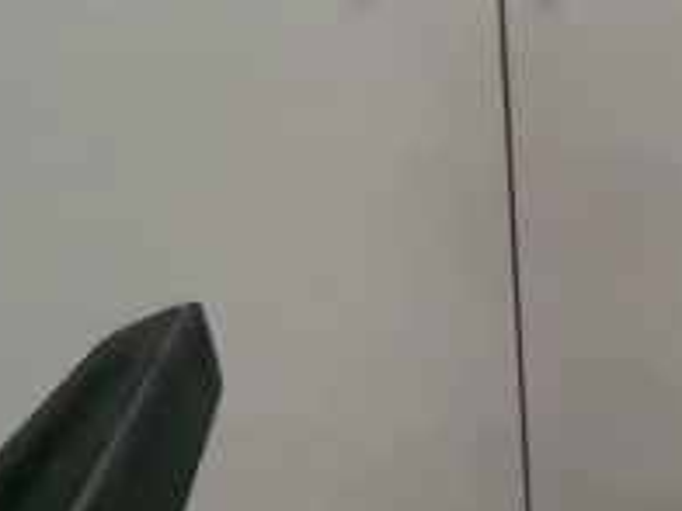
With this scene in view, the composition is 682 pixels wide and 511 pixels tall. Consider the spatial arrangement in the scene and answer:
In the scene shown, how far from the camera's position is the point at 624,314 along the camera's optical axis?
59.7 centimetres

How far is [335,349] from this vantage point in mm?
649

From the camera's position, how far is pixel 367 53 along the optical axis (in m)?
0.54

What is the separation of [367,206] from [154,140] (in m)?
0.11

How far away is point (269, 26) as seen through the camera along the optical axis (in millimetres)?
536

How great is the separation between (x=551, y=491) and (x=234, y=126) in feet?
0.99

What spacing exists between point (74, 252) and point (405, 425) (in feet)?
0.68

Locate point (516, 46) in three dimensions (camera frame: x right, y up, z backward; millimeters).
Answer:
(80, 94, -518)

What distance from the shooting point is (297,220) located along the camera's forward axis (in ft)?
1.97

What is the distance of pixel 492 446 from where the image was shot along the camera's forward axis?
0.68 meters

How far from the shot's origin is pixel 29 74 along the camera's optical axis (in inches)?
22.73

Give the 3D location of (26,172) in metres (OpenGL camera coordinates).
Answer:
(-0.155, 0.040, -0.613)

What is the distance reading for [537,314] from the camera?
1.994ft

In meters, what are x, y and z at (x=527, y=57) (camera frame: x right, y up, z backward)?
(0.086, 0.090, -0.521)

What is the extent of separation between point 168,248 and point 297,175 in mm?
90

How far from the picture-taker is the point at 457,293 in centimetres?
60.9
